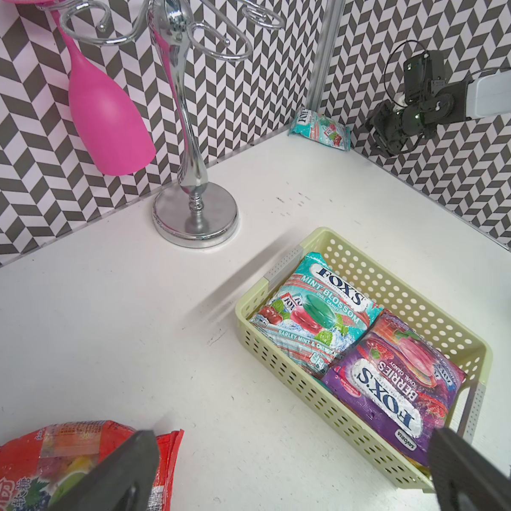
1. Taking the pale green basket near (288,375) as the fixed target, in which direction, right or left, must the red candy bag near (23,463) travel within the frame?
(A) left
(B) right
B
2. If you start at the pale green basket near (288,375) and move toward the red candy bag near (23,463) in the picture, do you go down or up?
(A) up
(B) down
B
